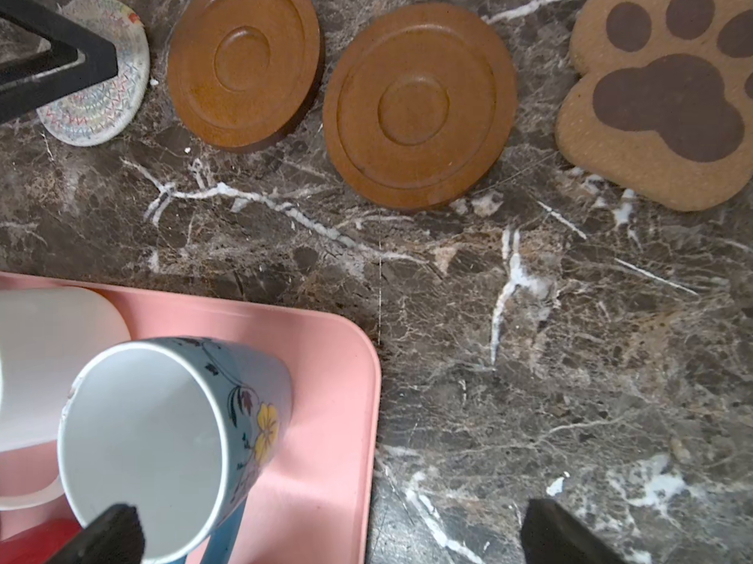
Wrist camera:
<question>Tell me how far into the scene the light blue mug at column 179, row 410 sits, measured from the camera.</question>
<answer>225 mm</answer>
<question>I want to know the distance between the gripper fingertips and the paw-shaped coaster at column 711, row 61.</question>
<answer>264 mm</answer>
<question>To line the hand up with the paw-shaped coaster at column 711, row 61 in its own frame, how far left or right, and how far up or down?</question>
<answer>right: 188 mm; up: 95 mm</answer>
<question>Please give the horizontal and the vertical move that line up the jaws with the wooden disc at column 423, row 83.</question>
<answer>right: 55 mm; up: 85 mm</answer>
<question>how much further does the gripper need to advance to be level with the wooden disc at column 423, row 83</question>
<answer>197 mm</answer>
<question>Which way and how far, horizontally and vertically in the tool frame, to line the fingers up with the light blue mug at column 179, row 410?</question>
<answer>left: 84 mm; down: 68 mm</answer>
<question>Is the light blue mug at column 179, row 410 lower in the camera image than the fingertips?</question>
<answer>no</answer>
